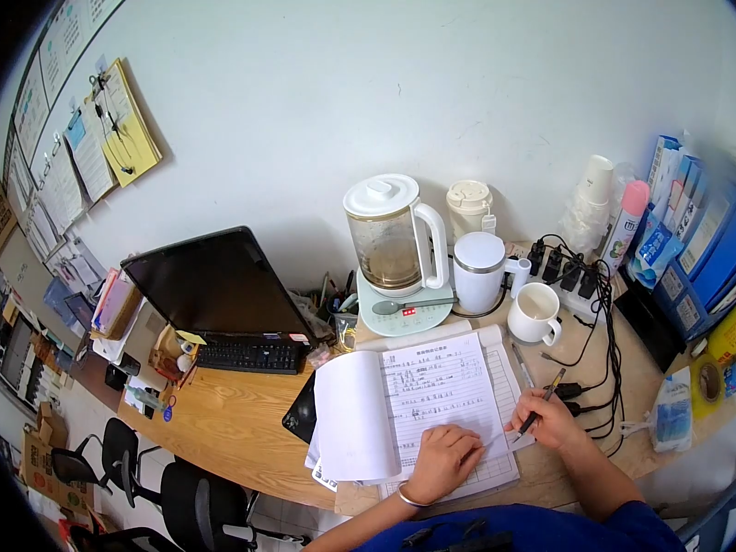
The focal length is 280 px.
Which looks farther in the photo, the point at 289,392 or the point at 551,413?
the point at 289,392

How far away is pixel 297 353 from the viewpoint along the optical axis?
0.75m

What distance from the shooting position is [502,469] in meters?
0.32

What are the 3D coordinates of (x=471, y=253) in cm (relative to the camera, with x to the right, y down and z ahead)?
(16.8, -3.7, 44.0)

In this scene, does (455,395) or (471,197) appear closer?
(455,395)

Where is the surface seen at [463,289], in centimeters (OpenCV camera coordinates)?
(17.1, 2.5, 48.9)

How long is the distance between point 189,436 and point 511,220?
1073 mm

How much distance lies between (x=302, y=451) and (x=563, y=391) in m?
0.59

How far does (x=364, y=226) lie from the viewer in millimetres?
451

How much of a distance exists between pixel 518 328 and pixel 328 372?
0.34 meters

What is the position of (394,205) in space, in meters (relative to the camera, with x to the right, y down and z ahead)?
(0.040, -0.107, 0.418)

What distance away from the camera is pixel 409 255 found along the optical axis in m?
0.53

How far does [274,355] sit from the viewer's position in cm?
76.3

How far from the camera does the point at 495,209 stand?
20.95 inches

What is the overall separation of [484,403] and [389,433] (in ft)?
0.51

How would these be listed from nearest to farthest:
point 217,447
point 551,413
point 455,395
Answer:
point 551,413 < point 455,395 < point 217,447

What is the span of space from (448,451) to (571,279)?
368 millimetres

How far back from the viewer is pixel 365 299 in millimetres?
563

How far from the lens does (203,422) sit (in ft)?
2.24

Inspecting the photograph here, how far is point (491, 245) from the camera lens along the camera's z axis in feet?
1.42

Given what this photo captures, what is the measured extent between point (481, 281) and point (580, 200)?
249mm

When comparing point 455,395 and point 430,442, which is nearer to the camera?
point 430,442

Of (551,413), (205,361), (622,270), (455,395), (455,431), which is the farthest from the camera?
(205,361)
